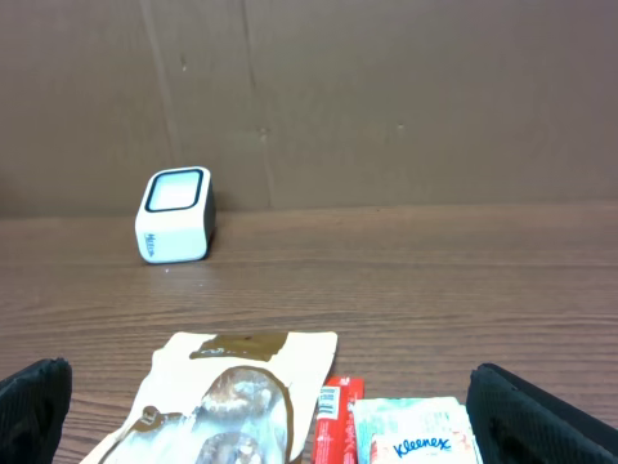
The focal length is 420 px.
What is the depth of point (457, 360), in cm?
33.1
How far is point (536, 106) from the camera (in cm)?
52.2
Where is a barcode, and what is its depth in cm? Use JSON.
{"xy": [330, 392], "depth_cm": 30.8}
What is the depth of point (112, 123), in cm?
66.2
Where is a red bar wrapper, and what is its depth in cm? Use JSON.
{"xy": [335, 442], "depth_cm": 27.0}
